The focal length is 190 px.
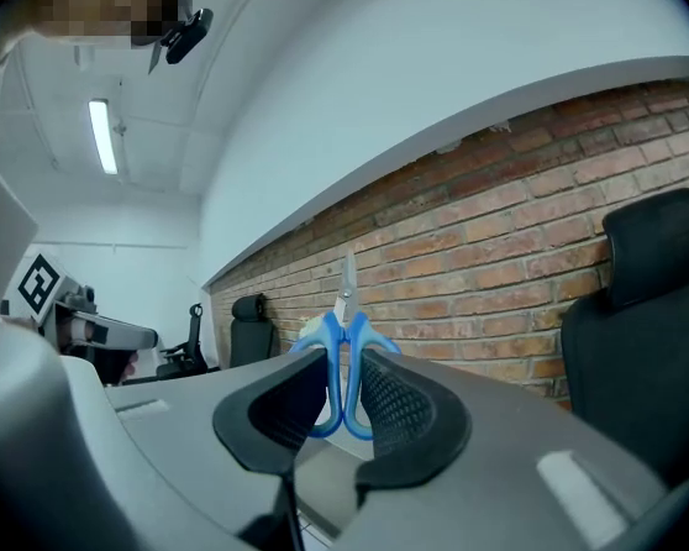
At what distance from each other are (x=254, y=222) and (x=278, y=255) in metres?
0.22

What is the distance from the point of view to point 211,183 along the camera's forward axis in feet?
6.67

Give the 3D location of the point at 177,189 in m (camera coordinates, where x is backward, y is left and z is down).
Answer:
(-2.416, 2.983, -1.464)

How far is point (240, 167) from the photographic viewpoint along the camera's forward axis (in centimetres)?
115.0

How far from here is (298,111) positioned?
2.108 feet

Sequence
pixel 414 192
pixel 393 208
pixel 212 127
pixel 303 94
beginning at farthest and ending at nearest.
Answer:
pixel 212 127 → pixel 303 94 → pixel 393 208 → pixel 414 192

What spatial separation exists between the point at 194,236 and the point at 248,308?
284.3 cm

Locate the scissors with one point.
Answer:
[345, 319]

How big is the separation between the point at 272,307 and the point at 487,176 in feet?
3.81

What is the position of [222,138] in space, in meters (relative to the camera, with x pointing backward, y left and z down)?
(-1.722, 1.535, -1.683)

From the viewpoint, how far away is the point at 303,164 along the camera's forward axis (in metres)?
0.61

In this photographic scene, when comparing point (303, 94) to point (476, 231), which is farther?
point (303, 94)

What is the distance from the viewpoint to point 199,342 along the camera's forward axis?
1.76m

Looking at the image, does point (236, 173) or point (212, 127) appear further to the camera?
point (212, 127)

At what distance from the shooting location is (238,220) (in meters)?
1.10

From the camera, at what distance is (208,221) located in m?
2.05

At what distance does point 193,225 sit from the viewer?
2.74 m

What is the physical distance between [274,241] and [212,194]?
5.536 feet
